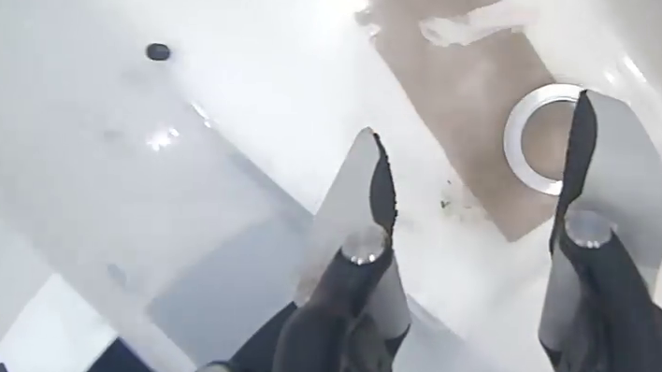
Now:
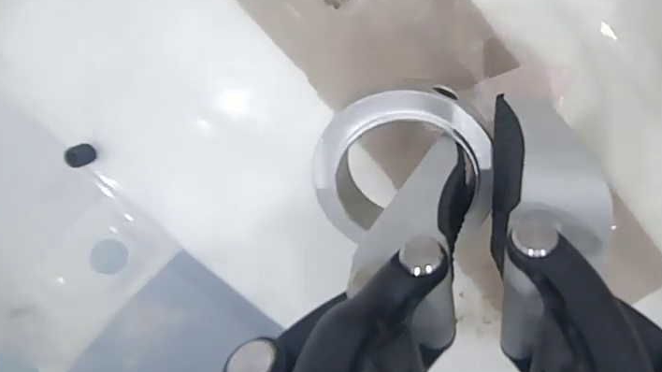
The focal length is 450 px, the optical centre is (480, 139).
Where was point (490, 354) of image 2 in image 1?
[474, 237]
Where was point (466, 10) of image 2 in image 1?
out of view
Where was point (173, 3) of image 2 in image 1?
out of view
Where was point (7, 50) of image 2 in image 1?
out of view
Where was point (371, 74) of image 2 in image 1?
out of view
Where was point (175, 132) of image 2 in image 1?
[241, 38]
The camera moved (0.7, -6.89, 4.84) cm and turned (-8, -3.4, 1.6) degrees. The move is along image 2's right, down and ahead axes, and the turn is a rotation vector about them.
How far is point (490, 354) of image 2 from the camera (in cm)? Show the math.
In image 1: (474, 237)
Lens distortion: small
Corrected for the turn = (474, 237) rotated by (8, 3.4, -1.6) degrees = (502, 173)
Shift in y = 173 − 354 = -181 px
Pixels from centre = 173 − 139 = 34 px
Depth = (focal length × move down − pixels from centre × move ahead) ÷ shift = (450 × (-6.89) − 34 × 4.84) ÷ (-181) = (-3100.5 − 164.56) ÷ (-181) = -3265.06 ÷ (-181) = 18.0 cm
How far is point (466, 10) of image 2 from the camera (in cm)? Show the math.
In image 1: out of view, so can't triangulate
Depth by eye ≈ 13.8 cm
